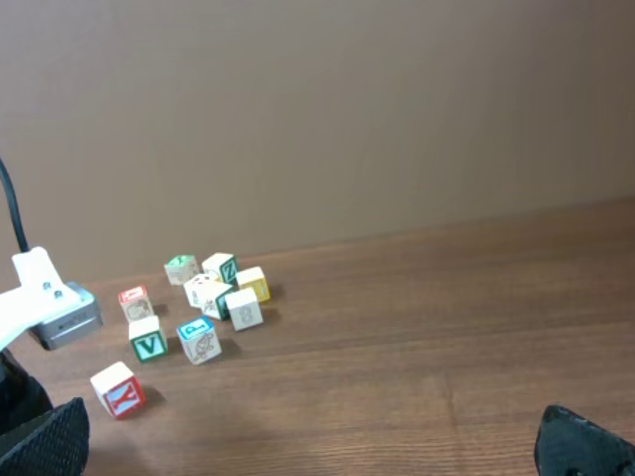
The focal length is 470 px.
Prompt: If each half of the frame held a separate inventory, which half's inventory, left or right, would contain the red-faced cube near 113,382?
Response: left

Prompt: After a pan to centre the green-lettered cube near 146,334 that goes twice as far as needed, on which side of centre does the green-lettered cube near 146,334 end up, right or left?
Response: right

